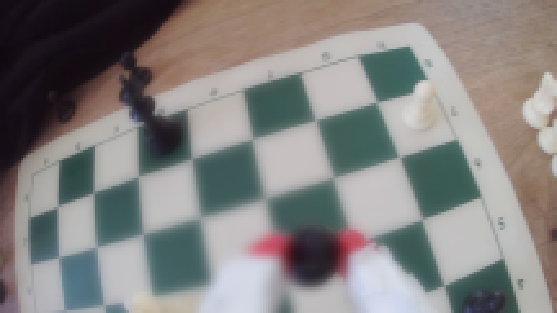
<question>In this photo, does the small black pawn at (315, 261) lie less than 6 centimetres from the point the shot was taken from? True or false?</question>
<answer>False</answer>
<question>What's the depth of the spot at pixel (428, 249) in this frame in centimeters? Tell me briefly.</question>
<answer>Its depth is about 17.7 centimetres.</answer>
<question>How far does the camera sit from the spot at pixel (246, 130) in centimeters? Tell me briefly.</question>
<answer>Approximately 22.5 centimetres.</answer>
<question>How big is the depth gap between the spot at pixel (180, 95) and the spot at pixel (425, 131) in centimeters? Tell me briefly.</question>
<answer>My estimate is 4.1 centimetres.</answer>
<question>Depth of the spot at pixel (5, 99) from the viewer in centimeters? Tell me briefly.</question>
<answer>About 21.9 centimetres.</answer>
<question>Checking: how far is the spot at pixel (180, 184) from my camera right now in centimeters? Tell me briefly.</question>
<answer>Approximately 21.7 centimetres.</answer>
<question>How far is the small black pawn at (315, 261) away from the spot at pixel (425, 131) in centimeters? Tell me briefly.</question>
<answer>roughly 12.4 centimetres</answer>
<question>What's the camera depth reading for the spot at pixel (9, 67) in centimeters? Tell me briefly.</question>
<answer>About 21.7 centimetres.</answer>
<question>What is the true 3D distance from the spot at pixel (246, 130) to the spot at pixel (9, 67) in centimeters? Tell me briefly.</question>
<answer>That's roughly 20.4 centimetres.</answer>
